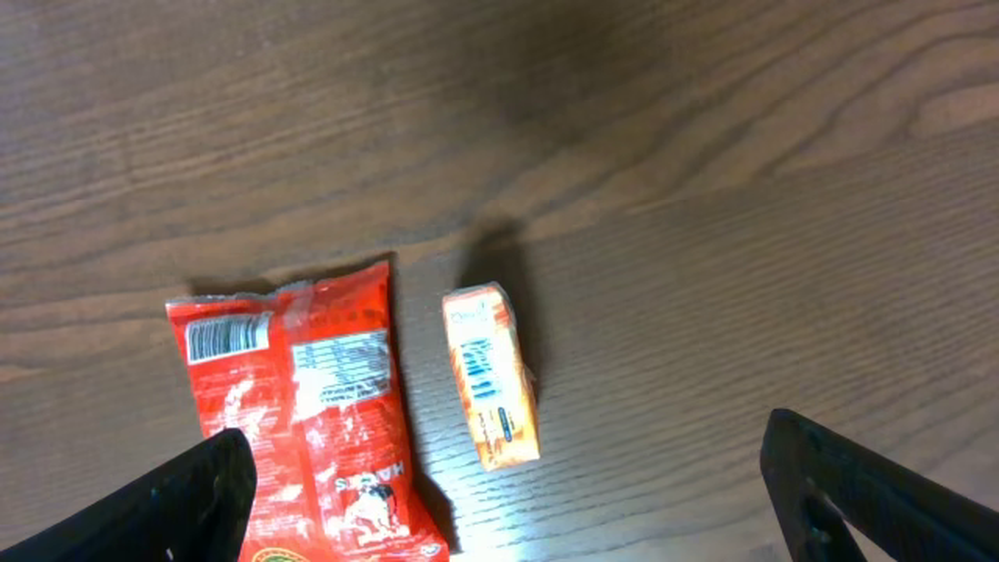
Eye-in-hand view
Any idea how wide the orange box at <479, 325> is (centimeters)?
Best guess: 2.8 centimeters.
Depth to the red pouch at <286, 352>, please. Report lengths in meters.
Depth: 0.232 meters.
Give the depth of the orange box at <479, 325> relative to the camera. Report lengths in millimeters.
It's about 207 millimeters away.
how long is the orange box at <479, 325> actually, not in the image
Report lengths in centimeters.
Roughly 7.7 centimeters.
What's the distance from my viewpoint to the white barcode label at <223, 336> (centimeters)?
That's 23.5 centimeters.
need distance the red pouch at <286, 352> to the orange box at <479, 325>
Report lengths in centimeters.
They're about 9.4 centimeters apart.
